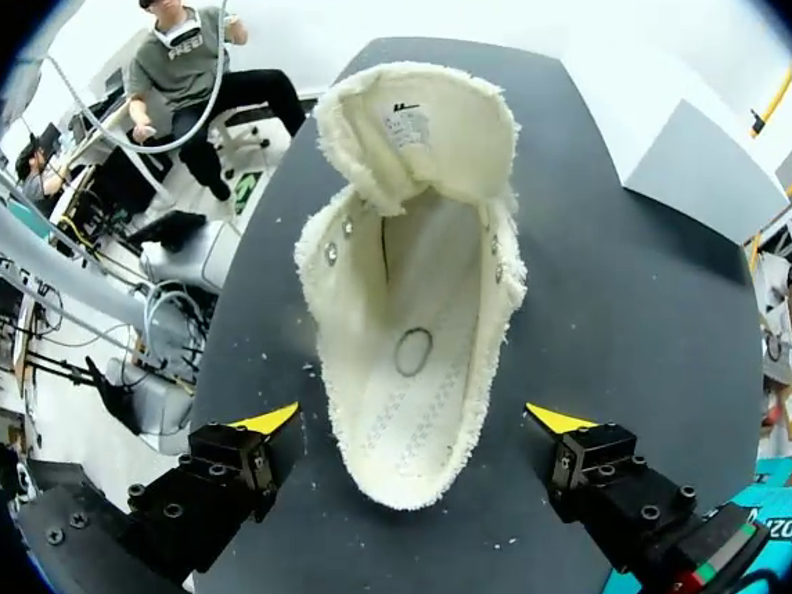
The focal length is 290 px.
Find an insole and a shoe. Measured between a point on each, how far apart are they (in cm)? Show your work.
Insole: at (416, 385), depth ≈ 17.9 cm
Shoe: at (411, 270), depth ≈ 20.9 cm
Gap across the image ≈ 7.5 cm
Depth gap = 20.9 - 17.9 = 3.0 cm
Distance = √(gap across the image² + depth gap²) = √(7.5² + 3.0²) = 8.1 cm
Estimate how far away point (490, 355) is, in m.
0.12
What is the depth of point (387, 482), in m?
0.14
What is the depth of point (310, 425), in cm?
18.0
